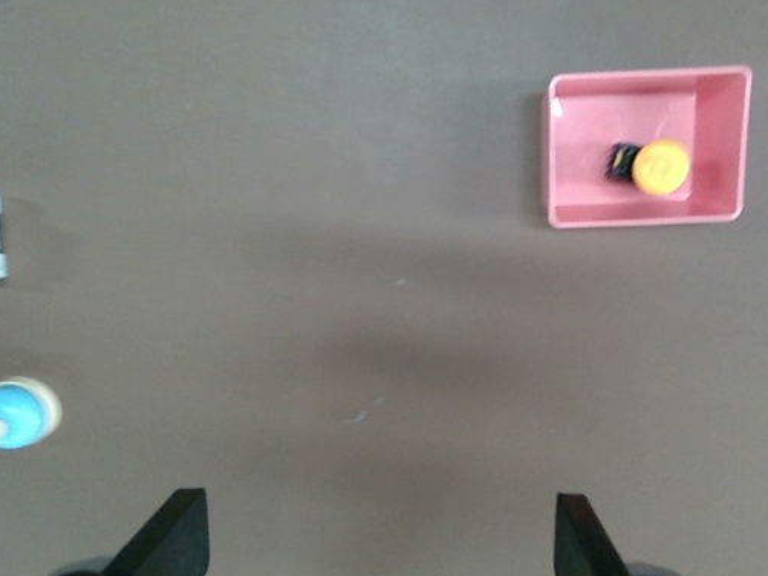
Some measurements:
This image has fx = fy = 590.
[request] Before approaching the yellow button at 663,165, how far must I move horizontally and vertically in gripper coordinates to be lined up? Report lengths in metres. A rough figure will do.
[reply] Right 0.18 m, up 0.12 m
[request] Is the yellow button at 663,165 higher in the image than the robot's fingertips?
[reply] Yes
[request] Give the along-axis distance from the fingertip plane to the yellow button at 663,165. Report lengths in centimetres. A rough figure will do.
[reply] 27 cm
